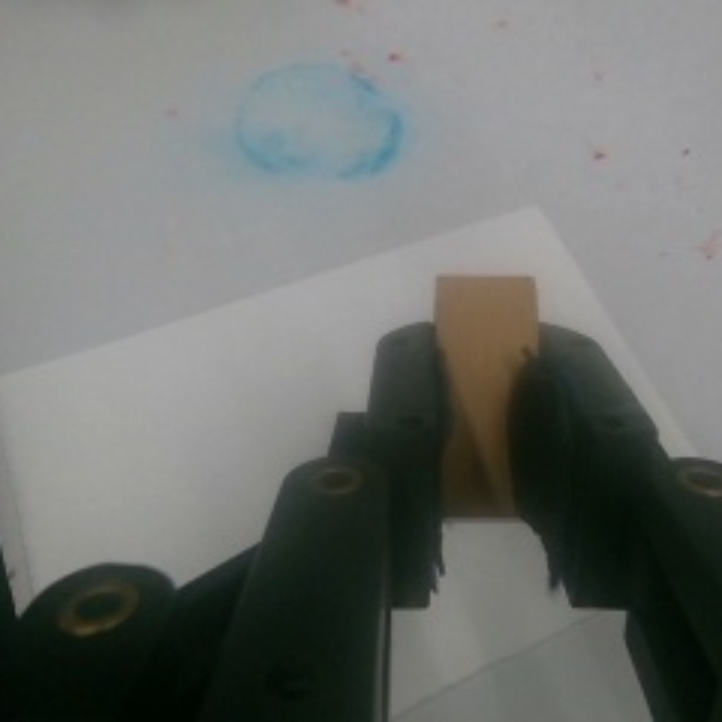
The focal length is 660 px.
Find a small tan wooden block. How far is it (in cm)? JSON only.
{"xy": [485, 308], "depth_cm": 11.1}
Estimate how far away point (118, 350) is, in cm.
15.9
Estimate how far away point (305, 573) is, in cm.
6.1
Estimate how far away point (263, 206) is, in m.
0.18
